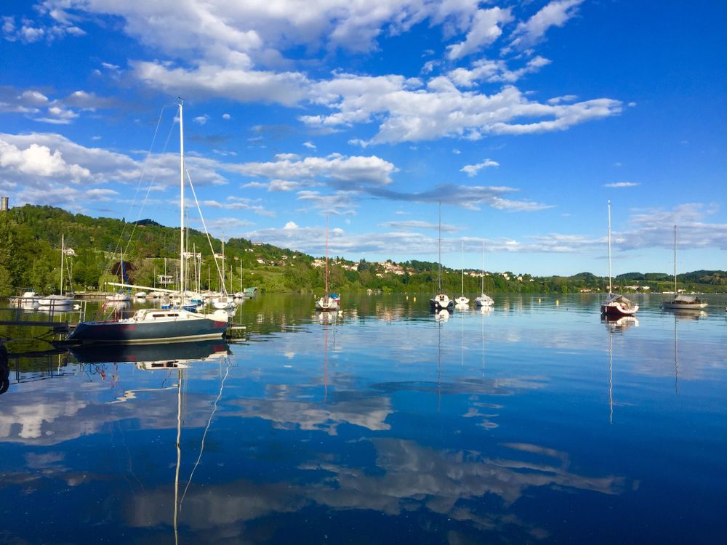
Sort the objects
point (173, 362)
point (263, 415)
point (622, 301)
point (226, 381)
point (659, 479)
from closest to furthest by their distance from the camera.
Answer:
point (659, 479) → point (263, 415) → point (226, 381) → point (173, 362) → point (622, 301)

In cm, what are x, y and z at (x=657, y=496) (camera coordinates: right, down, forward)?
(616, 470, 1074)

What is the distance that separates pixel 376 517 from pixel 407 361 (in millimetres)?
20004

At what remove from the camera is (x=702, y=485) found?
1136cm

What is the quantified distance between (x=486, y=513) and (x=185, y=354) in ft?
83.8

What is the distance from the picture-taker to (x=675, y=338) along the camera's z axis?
142 ft

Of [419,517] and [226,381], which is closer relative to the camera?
[419,517]

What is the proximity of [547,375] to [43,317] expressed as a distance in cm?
5891

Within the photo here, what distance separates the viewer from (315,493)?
35.3ft

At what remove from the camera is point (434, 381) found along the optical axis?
2331cm

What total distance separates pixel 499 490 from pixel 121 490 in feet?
26.3

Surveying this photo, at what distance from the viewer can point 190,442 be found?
1404cm

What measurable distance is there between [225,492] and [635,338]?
41237 millimetres

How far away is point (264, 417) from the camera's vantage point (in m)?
16.8

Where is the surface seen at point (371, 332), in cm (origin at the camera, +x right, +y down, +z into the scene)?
(72, 567, 4847)

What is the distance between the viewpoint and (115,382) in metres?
22.9

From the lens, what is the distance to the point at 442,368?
2705 centimetres

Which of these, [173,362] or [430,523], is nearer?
[430,523]

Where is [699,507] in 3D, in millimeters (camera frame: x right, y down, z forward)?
(6716, 4698, 10242)

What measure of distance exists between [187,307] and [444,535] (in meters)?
57.0

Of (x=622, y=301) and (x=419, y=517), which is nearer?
(x=419, y=517)

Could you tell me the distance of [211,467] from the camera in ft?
39.7

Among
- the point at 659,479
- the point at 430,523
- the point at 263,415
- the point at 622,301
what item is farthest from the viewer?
the point at 622,301
